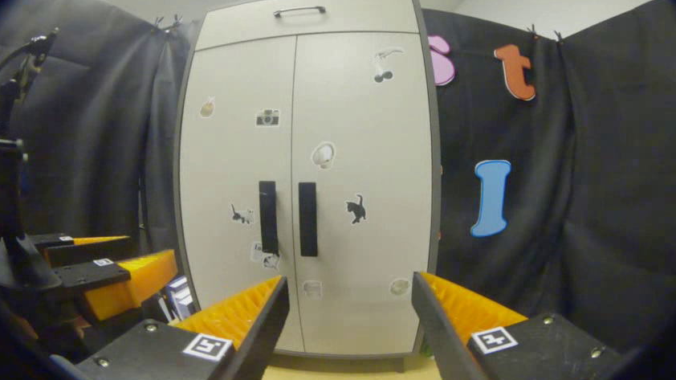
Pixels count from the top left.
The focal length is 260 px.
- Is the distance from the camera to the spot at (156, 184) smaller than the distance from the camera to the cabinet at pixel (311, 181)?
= No
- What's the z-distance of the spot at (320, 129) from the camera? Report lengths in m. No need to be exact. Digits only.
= 0.43
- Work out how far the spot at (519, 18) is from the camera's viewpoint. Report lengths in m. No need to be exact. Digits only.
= 0.90
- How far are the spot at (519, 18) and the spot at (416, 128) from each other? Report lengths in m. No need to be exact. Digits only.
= 1.47
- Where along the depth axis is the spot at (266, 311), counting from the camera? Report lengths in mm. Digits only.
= 110
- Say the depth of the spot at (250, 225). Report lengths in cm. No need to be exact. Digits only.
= 47
